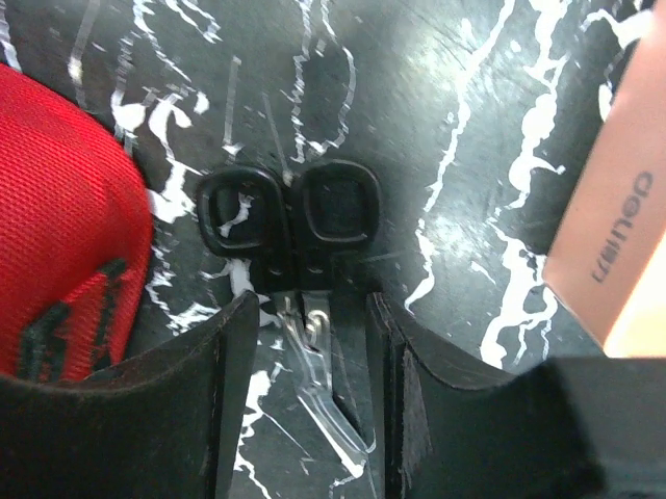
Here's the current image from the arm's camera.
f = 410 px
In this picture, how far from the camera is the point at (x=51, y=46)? Approximately 12.2 cm
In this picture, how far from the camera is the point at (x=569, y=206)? Approximately 13.3 cm
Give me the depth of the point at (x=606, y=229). Approximately 11.4 cm
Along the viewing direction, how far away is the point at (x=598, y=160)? Approximately 12.2 cm
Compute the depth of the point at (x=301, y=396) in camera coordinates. Approximately 17.2 cm
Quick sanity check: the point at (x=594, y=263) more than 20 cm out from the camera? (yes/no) No
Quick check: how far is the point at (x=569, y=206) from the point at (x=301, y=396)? Approximately 12.5 cm
